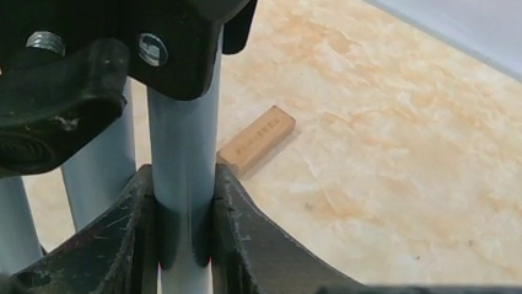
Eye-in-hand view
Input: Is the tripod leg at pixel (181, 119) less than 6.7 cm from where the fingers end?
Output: yes
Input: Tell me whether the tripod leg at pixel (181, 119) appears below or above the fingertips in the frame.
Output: above
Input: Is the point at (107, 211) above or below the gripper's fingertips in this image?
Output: below
